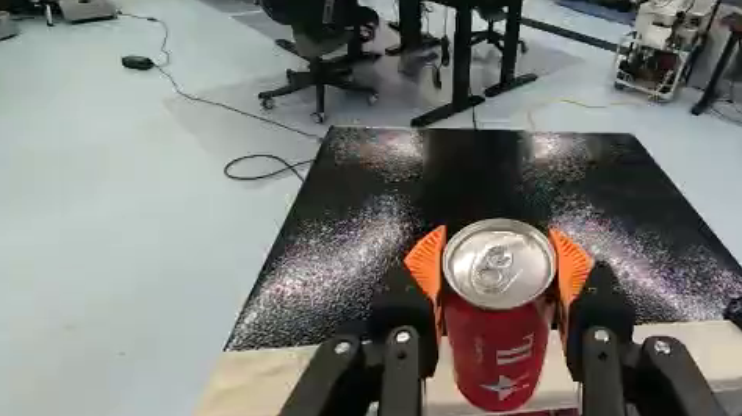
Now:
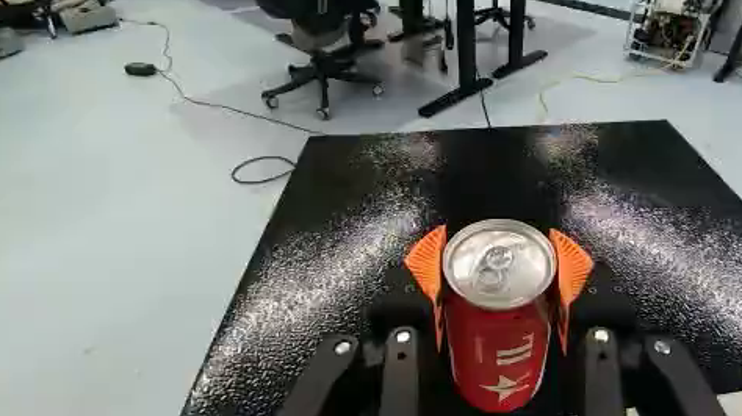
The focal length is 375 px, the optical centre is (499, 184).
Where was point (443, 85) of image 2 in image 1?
[437, 99]
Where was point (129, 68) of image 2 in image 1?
[126, 60]
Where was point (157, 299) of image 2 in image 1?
[144, 283]
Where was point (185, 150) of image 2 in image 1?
[179, 143]
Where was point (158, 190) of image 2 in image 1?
[150, 179]
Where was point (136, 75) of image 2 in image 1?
[133, 68]
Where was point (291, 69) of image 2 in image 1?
[289, 73]
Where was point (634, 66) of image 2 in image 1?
[618, 94]
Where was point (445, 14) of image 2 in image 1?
[443, 33]
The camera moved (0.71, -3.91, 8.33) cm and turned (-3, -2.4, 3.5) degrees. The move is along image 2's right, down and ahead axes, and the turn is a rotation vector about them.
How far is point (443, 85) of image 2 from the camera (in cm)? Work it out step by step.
Same point in image 1: (437, 99)
Lens distortion: small
Corrected for the turn = (437, 99) rotated by (3, 2.4, -3.5) degrees = (447, 82)
Shift in x = 447 - 443 = 4 px, too small to triangulate
Depth: about 240.7 cm
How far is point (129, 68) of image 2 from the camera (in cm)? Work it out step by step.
Same point in image 1: (126, 60)
Lens distortion: too large to triangulate
Depth: about 232.1 cm
